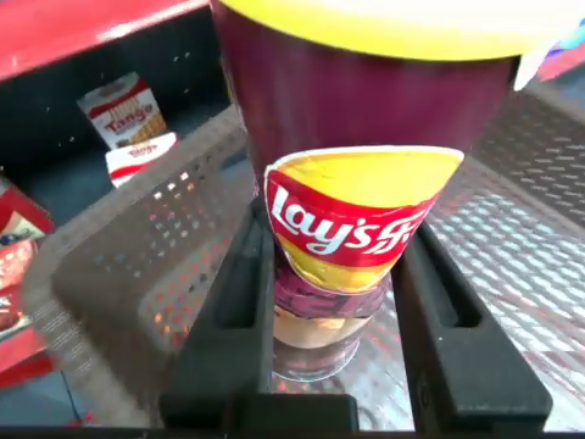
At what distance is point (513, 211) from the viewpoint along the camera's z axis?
12.60 inches

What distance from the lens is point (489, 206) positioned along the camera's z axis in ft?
1.062

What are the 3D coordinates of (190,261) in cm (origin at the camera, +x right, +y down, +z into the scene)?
(-7.9, 3.3, 31.3)

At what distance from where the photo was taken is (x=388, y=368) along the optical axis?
273 millimetres

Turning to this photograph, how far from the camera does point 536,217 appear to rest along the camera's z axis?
316mm

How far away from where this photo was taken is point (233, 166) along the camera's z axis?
301 millimetres

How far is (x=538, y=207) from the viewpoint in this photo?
0.319 metres

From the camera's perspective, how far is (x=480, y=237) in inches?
12.34

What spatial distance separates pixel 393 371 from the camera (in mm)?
272

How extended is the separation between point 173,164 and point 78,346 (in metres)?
0.123

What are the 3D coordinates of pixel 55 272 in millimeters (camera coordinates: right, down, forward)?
(-138, 31, 235)

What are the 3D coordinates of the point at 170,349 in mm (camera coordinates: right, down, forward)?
(-87, 92, 285)

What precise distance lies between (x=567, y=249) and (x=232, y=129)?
0.894 feet

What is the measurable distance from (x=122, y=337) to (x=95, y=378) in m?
0.057

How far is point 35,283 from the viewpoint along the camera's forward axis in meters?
0.230

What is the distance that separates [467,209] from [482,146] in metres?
0.056

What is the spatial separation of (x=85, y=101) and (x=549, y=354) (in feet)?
2.074

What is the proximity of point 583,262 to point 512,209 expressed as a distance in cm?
6.4
